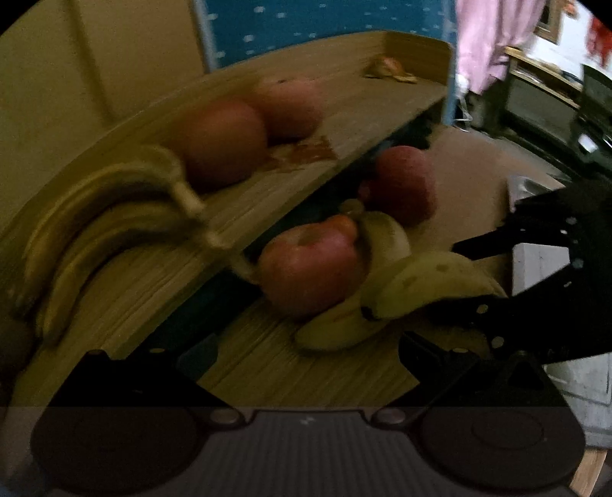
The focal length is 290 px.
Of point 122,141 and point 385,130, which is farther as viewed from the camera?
point 385,130

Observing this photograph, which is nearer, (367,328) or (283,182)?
(367,328)

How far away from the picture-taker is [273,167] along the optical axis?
0.234 m

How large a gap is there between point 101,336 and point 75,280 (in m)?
0.043

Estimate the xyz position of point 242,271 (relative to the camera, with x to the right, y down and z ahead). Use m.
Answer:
(-0.048, 0.005, 0.206)

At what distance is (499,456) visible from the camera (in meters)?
0.037

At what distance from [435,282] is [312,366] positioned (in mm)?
107

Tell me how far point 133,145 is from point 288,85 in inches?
5.76

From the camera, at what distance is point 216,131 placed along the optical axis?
190 millimetres

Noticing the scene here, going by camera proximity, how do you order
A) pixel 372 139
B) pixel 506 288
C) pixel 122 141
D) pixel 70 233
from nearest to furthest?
pixel 70 233 → pixel 122 141 → pixel 506 288 → pixel 372 139

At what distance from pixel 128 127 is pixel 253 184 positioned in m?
0.117

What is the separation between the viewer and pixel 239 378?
0.201 m

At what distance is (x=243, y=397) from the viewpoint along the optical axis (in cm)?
19.1

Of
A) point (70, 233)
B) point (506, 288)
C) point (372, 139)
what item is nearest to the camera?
point (70, 233)

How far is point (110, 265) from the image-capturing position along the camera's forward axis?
18.3 cm

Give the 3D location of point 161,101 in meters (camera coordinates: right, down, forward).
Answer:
(-0.121, -0.136, 0.184)

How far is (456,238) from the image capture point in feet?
0.854

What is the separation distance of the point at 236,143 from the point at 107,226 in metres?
0.115

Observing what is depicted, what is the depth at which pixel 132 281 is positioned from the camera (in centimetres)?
17.6

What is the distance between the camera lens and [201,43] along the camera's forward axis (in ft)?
0.600

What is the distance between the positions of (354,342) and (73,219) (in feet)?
0.718

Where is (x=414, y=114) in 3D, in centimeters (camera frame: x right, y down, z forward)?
(13.1, -18.5, 29.7)

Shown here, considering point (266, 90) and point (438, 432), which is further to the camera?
point (266, 90)
